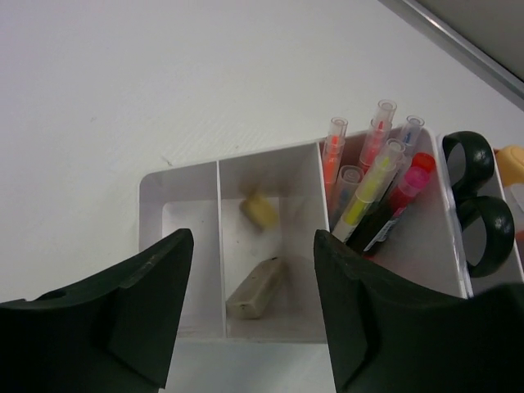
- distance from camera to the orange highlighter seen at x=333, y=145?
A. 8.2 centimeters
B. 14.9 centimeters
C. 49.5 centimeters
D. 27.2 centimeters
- B
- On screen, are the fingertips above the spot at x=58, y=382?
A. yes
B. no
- A
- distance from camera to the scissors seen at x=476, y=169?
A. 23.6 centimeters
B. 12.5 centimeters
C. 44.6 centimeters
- B
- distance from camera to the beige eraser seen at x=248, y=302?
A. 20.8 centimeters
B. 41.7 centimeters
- A
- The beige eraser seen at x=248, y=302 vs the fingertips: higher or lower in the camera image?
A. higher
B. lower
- B
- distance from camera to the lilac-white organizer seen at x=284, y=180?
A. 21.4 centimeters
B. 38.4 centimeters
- A
